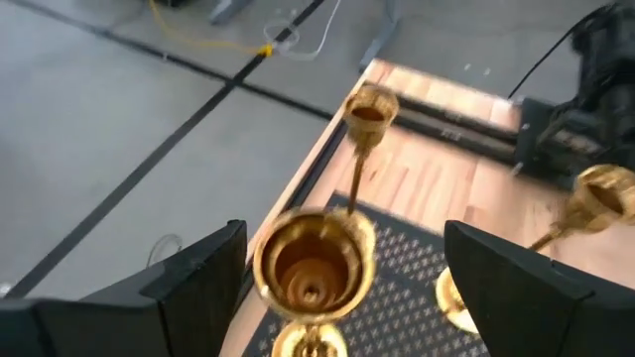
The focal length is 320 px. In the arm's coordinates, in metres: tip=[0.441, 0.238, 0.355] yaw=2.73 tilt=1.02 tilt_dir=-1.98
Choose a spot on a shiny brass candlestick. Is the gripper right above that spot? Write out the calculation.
Shiny brass candlestick: at (314, 262)
Spot straight below the gripper: (338, 313)
Gap right in the picture: about -0.013 m
Gap up in the picture: about 0.036 m
Picture right, in the arm's axes = (cos(yaw), sin(yaw)) = (cos(2.73), sin(2.73)) = (-0.916, 0.400)
Picture up, in the arm's axes = (-sin(yaw), cos(yaw)) = (-0.400, -0.916)
Move = gap right * picture right + gap up * picture up = -0.013 * (-0.916, 0.400) + 0.036 * (-0.400, -0.916) = (-0.002, -0.038) m
Goal = tip + move = (0.441, 0.238) + (-0.002, -0.038) = (0.439, 0.200) m
Length of the move = sqrt((-0.002)^2 + (-0.038)^2) = 0.038 m
Lined up (within 0.02 m)? 0.038 >= 0.02, so no
